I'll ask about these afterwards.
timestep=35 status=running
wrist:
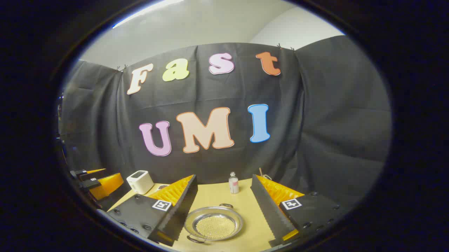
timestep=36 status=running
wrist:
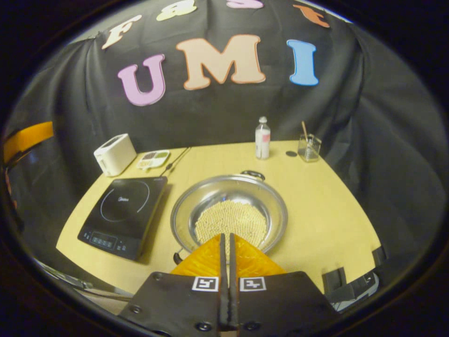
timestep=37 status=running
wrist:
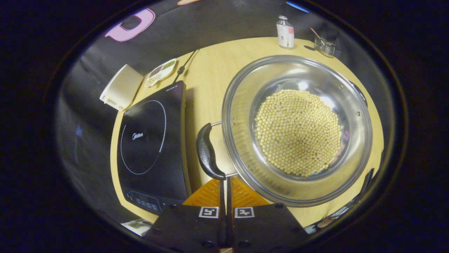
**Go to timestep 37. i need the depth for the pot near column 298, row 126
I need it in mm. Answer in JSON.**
{"result_mm": 175}

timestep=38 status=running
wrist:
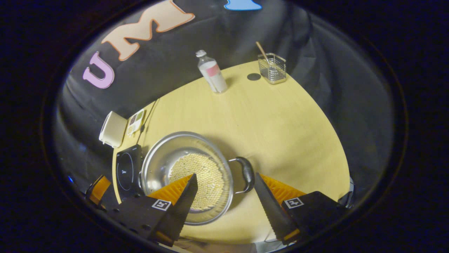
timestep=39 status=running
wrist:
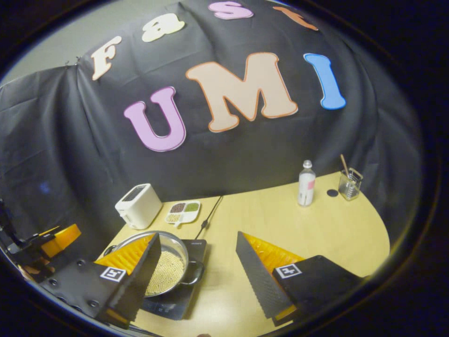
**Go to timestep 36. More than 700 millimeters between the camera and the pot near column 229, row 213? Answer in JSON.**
{"result": false}

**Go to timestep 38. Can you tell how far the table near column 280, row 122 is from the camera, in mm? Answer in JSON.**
{"result_mm": 285}

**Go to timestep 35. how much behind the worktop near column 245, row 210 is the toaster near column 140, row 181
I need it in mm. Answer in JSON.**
{"result_mm": 93}

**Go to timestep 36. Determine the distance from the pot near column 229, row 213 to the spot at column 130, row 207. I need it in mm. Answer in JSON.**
{"result_mm": 306}

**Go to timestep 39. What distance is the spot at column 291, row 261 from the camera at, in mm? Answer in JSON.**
{"result_mm": 83}

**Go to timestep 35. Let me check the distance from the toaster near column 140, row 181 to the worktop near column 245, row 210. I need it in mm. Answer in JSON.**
{"result_mm": 743}

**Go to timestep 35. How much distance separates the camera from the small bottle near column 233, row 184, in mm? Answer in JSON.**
{"result_mm": 640}

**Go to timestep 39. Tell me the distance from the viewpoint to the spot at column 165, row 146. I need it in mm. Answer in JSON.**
{"result_mm": 619}

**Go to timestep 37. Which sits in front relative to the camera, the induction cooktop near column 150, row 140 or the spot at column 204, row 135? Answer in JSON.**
{"result": "spot at column 204, row 135"}

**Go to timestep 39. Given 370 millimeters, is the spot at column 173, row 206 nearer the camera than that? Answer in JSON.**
{"result": false}

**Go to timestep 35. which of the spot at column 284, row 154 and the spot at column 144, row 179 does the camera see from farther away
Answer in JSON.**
{"result": "spot at column 284, row 154"}

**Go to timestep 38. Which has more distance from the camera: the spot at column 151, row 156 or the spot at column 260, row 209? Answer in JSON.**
{"result": "spot at column 151, row 156"}

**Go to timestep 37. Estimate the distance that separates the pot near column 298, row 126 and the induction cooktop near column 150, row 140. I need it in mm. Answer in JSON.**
{"result_mm": 291}

